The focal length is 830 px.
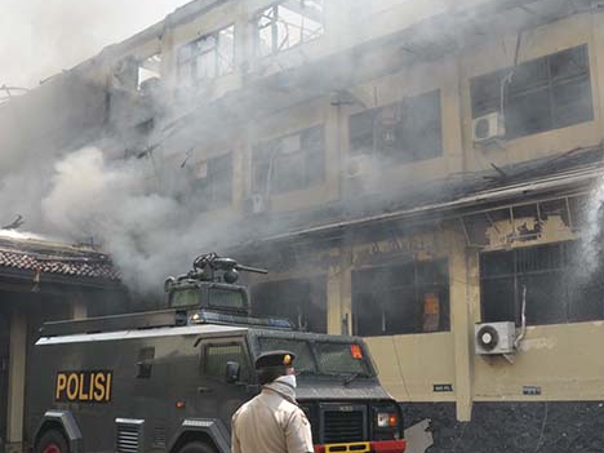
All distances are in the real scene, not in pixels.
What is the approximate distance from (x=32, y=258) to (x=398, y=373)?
8707 mm

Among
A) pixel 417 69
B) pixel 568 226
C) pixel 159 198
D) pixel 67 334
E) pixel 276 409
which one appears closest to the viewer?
pixel 276 409

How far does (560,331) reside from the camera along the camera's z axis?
13438mm

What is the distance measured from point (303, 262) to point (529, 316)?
16.8 feet

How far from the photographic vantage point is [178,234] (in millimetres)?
19751

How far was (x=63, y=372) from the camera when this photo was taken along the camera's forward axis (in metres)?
10.9

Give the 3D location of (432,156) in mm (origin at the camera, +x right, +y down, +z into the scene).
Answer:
(2428, -1297, 15696)

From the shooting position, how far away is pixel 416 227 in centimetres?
1527

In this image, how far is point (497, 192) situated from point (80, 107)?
14.9 metres

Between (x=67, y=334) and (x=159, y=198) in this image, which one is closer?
(x=67, y=334)

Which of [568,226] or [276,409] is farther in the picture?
[568,226]

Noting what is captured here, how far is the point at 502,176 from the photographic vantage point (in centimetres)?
1442

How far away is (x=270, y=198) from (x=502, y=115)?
580cm

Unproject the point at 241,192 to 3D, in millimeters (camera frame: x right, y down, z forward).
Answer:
(-1394, -775, 19151)

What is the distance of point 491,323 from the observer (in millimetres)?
14120

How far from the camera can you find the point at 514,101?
582 inches

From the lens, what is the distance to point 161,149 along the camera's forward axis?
21.0m

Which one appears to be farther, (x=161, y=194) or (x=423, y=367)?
(x=161, y=194)

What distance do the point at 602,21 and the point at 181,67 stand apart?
11430 mm

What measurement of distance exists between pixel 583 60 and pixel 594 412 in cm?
565

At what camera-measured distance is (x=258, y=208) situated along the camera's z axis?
60.4ft

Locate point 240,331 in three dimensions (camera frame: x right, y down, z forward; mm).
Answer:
(-661, 1124, 8882)

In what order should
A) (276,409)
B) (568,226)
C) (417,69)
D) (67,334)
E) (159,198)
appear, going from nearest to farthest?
(276,409) → (67,334) → (568,226) → (417,69) → (159,198)
